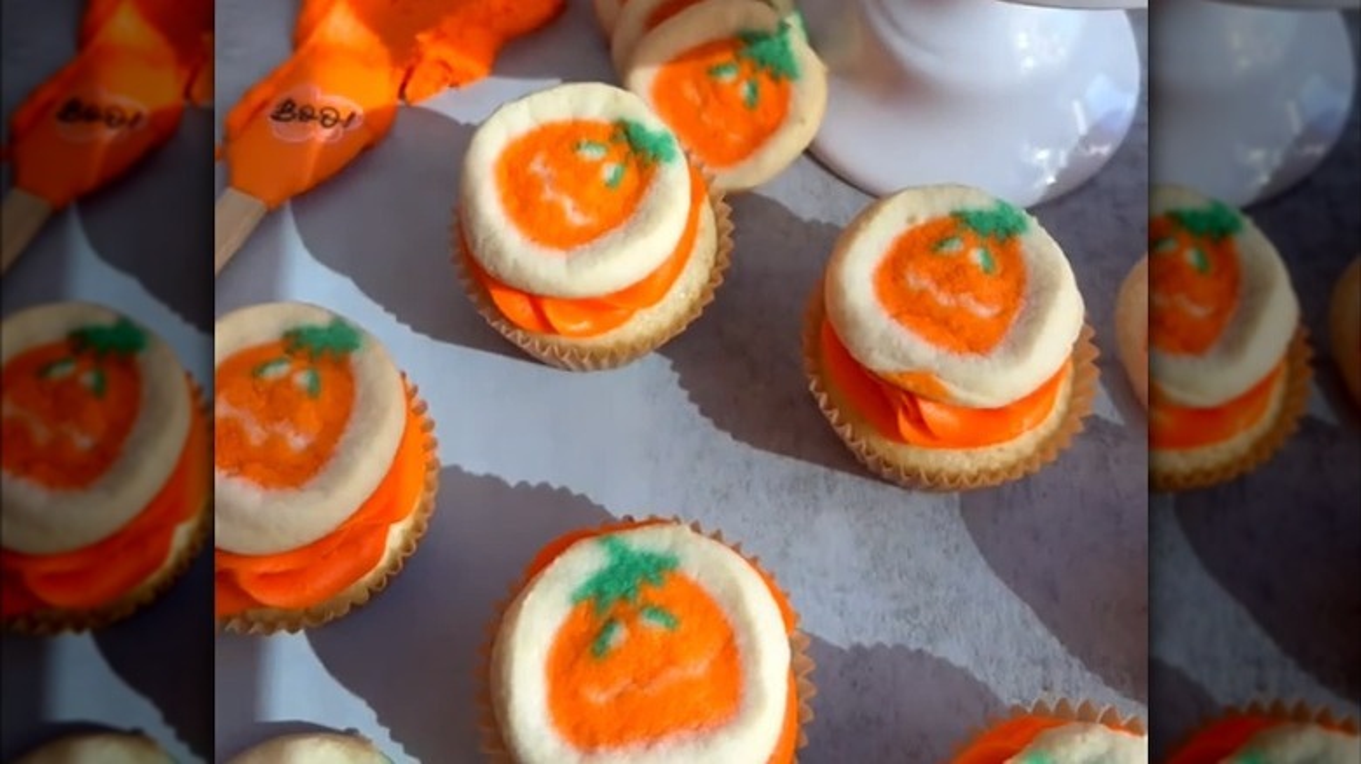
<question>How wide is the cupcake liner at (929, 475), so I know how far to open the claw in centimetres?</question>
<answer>Roughly 6.3 centimeters.</answer>
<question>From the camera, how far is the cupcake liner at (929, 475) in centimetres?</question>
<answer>Roughly 48.9 centimeters.</answer>
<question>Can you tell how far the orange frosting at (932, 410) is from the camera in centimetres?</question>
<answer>Roughly 46.9 centimeters.</answer>
